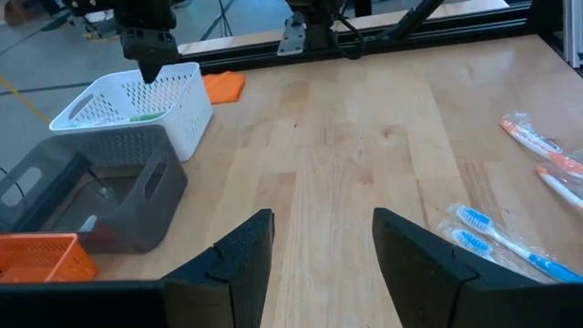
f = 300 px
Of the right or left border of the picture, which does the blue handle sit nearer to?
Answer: right
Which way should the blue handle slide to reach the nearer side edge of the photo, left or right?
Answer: right
